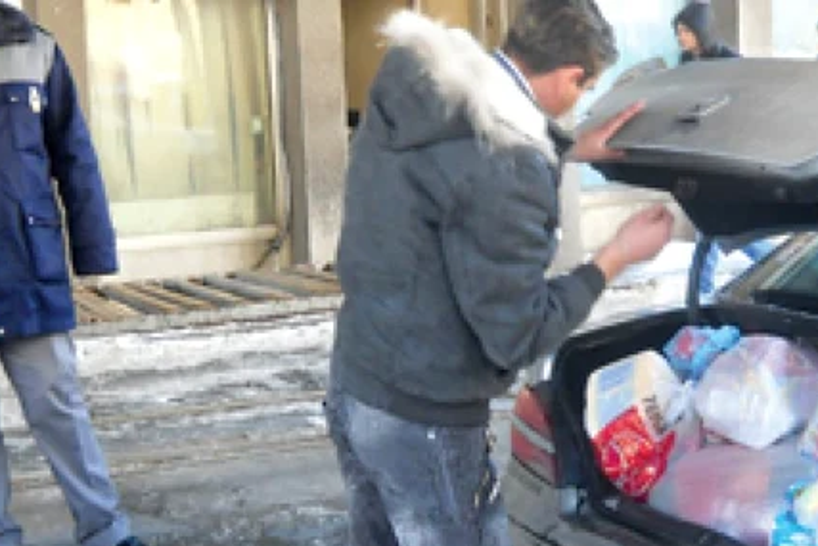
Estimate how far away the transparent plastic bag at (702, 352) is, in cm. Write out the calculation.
Endpoints: (678, 377), (734, 327)
True size ≈ 18.8 cm
Apparent size = √((734 − 678)² + (377 − 327)²) = 75 px
Focal length ≈ 1680 px
Depth = focal length × true size ÷ apparent size = 1680 × 18.8 ÷ 75 = 421.1 cm
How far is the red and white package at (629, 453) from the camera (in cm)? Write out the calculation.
Endpoints: (673, 430), (626, 495)
True size ≈ 18.9 cm
Apparent size = √((673 − 626)² + (495 − 430)²) = 80 px
Depth = focal length × true size ÷ apparent size = 1680 × 18.9 ÷ 80 = 396.9 cm
